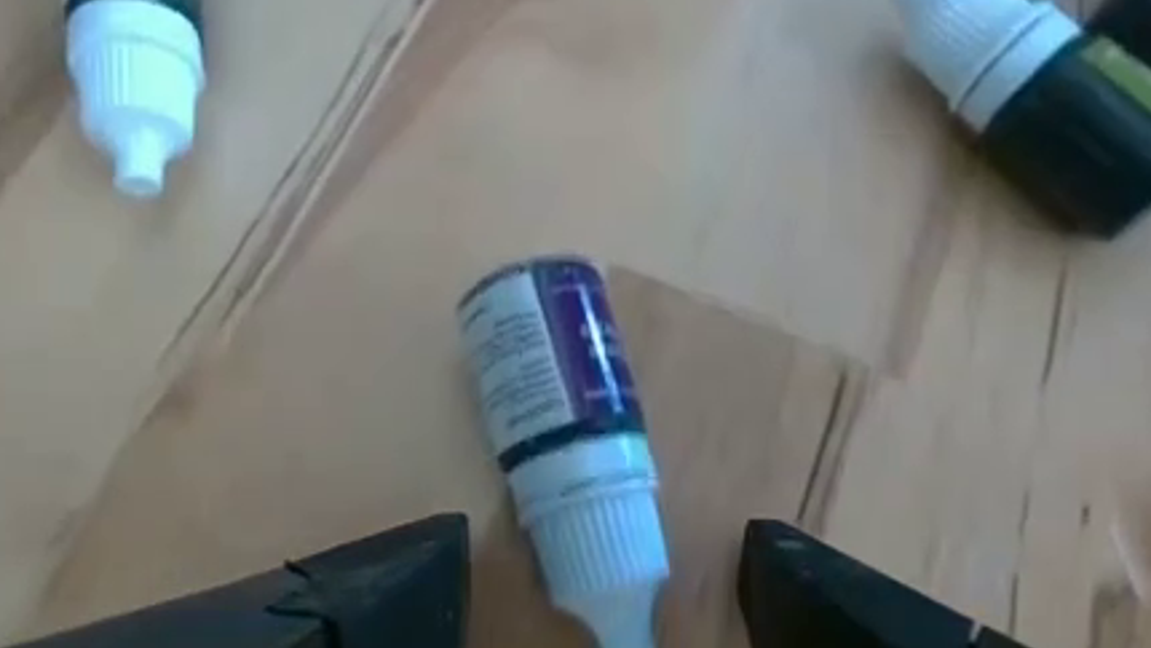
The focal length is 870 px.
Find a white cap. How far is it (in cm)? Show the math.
Position in the image: (135, 49)
Opposite edges: (81, 97), (196, 97)
Size in the image = 196 − 81 = 115 px
Real size ≈ 1.5 cm
Distance from the camera = focal length × real size ÷ size in the image = 870 × 1.5 ÷ 115 = 11.3 cm
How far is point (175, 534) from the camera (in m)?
0.11
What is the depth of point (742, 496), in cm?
11.2
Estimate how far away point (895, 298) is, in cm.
12.0
